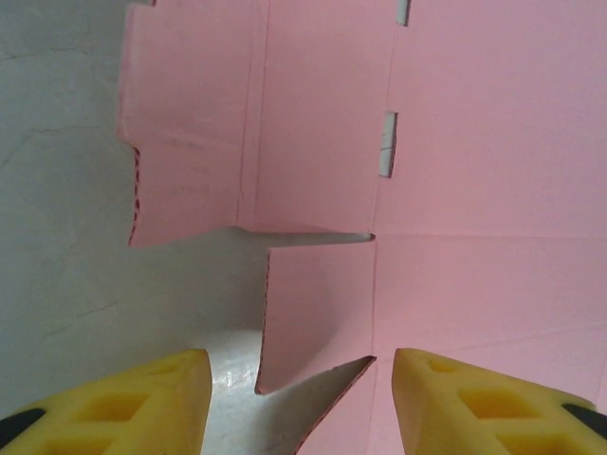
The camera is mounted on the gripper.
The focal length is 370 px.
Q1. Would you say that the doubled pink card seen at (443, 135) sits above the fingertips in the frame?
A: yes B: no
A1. A

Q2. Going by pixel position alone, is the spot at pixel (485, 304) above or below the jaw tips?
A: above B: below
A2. A

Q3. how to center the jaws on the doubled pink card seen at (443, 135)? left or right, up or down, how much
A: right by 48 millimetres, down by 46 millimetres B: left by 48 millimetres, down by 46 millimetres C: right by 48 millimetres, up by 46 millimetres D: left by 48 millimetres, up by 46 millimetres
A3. C

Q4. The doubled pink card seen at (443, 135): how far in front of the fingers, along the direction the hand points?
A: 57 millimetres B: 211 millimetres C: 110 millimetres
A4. A

